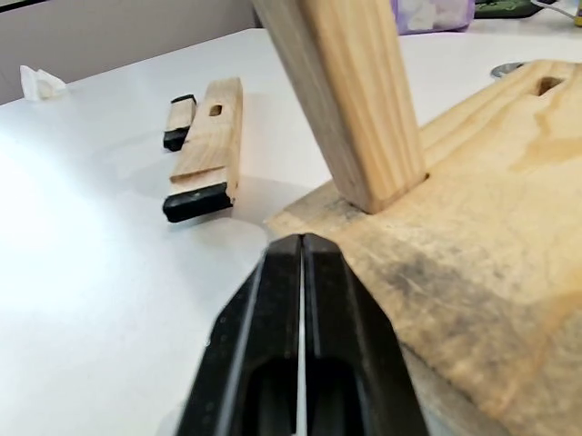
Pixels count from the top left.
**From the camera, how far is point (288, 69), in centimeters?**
10.3 centimeters

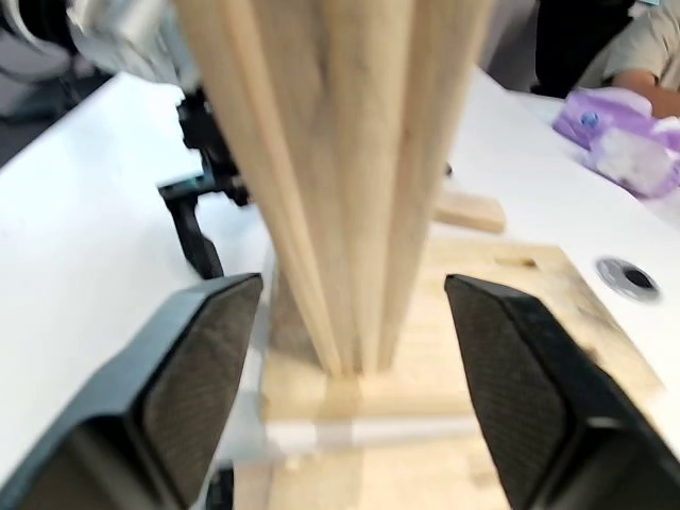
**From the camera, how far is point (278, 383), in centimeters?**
17.1 centimeters

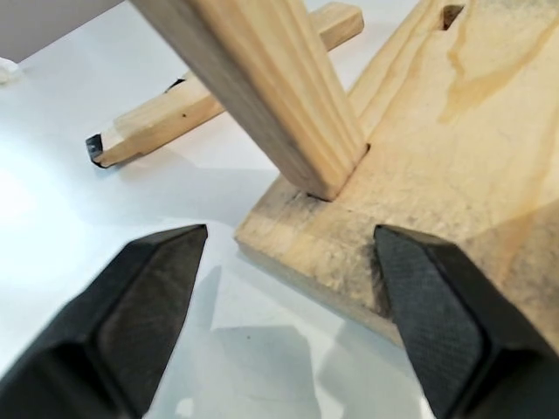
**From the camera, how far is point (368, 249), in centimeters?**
9.7 centimeters

